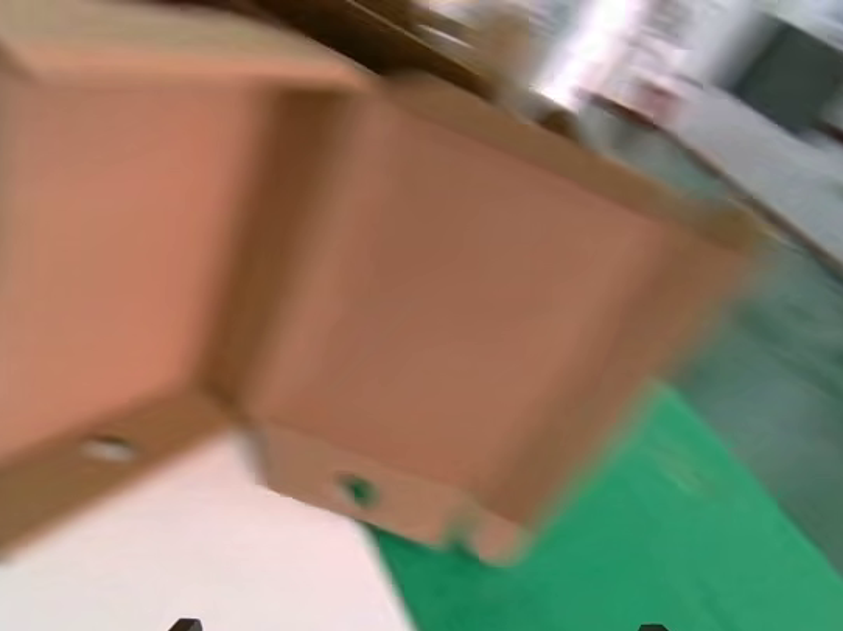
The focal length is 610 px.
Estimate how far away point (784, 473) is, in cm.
251.0
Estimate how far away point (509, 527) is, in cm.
43.1
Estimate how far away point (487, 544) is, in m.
0.443
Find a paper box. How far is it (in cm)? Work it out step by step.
Pixel: (495, 286)
Edge pixels: (300, 261), (630, 402)
Apparent size = sqrt((630 - 300)^2 + (402 - 261)^2) = 359 px
True size: about 21.2 cm
Distance from the camera = focal length * true size / apparent size = 610 * 21.2 / 359 = 36.0 cm
